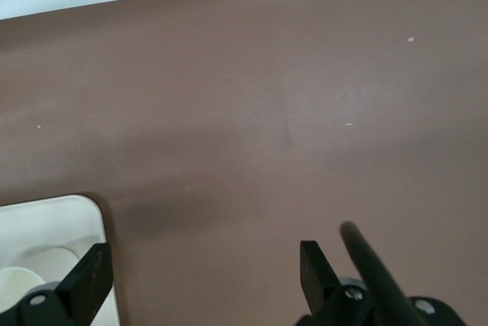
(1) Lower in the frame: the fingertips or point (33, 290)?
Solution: Point (33, 290)
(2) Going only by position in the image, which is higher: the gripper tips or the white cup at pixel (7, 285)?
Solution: The gripper tips
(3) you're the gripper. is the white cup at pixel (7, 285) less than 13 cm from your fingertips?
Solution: No
